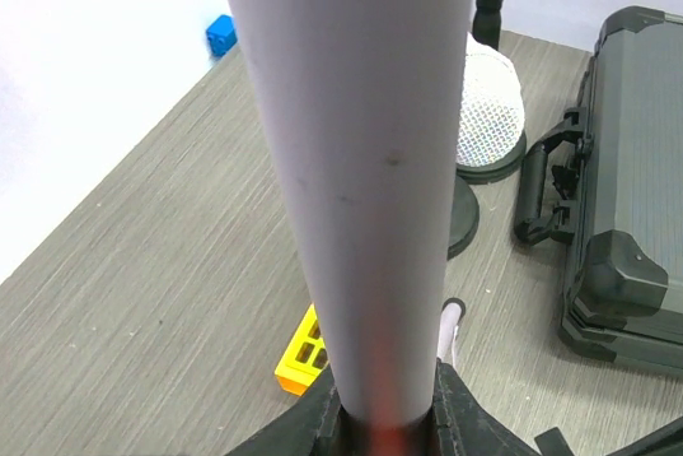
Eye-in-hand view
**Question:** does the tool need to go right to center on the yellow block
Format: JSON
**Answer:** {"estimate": false}

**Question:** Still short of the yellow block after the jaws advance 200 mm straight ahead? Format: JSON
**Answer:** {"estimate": false}

